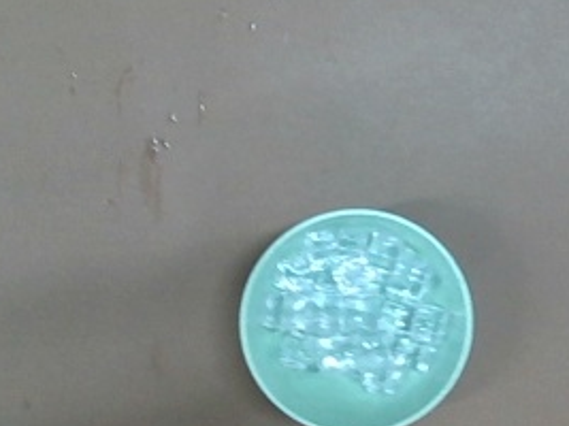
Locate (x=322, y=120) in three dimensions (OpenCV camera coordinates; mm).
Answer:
(25, -57, 521)

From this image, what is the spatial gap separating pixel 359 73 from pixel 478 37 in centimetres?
7.8

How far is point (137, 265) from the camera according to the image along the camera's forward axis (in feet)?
1.75

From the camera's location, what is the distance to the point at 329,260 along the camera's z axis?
50.1 centimetres

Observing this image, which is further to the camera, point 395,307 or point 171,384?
point 171,384

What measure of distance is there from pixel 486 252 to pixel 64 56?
0.944ft

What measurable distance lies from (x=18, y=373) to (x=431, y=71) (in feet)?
1.07

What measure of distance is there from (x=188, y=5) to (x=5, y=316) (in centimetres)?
22.6

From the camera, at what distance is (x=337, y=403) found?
1.654 feet

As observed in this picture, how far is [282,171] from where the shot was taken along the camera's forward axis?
0.53 meters

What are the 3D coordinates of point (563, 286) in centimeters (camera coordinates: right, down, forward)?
(18.1, 4.8, 51.8)

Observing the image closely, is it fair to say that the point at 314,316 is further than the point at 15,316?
No

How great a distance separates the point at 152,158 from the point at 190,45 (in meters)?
0.07

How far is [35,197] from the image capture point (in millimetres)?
536

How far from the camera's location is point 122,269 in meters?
0.54

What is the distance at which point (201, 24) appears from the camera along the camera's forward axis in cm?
52.2

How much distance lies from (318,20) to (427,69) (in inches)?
2.88

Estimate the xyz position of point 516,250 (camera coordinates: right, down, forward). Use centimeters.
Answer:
(15.0, 2.4, 51.8)

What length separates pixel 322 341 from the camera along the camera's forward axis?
50.8 centimetres

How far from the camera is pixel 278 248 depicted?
48.2 cm
